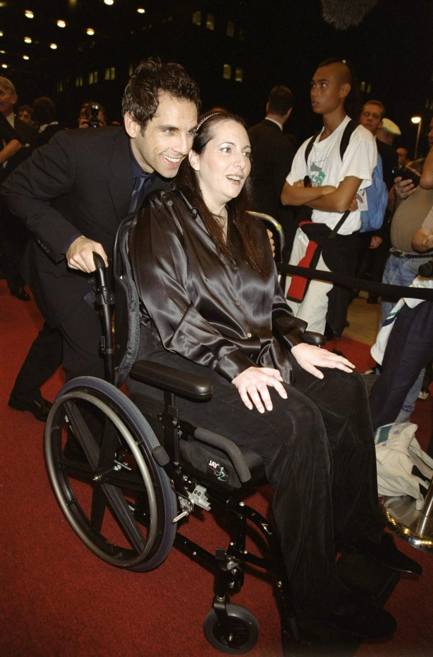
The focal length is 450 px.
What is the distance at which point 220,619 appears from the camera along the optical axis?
1.26m

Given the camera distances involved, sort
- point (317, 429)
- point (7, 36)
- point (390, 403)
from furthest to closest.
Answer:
1. point (7, 36)
2. point (390, 403)
3. point (317, 429)

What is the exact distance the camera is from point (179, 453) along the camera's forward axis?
1.30 m

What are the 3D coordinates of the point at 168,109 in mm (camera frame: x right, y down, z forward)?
(-164, -746, 1529)

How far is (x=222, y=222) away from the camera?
1.66 meters

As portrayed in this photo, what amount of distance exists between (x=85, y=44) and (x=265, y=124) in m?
22.2

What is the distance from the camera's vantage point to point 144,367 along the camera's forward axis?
3.98 feet

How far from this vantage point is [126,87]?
1.61 m

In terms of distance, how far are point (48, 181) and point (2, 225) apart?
3128mm

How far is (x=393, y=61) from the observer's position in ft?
28.2

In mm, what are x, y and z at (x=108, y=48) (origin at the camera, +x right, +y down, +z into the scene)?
(-6452, -16660, 26656)

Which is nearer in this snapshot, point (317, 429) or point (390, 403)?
point (317, 429)

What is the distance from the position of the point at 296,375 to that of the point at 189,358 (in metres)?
0.42

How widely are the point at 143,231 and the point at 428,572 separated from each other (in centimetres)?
160

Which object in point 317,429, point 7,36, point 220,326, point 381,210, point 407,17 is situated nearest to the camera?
point 317,429

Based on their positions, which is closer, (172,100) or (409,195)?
(172,100)

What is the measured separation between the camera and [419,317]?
207 cm

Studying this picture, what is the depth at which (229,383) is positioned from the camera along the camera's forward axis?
4.43 ft

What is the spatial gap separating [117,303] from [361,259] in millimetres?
3152

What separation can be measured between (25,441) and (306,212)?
2.01 meters

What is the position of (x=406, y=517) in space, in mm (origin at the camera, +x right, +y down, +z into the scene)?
(794, 789, 1872)

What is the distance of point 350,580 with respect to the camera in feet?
4.71

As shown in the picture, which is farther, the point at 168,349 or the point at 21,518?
the point at 21,518
